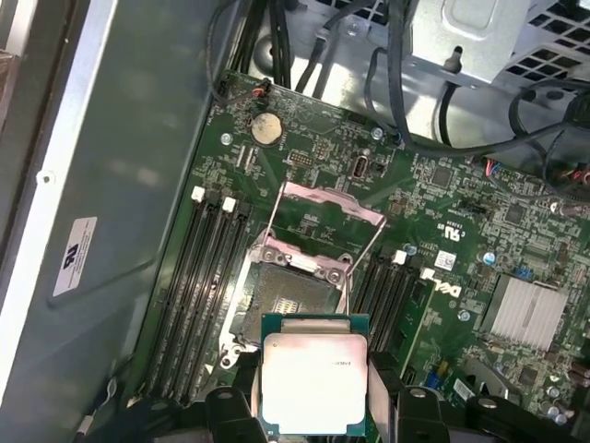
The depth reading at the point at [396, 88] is 19 cm.
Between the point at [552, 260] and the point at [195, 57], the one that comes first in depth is the point at [195, 57].
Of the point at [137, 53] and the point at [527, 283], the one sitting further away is the point at [527, 283].
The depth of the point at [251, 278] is 25 cm.
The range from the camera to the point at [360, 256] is 24 cm.
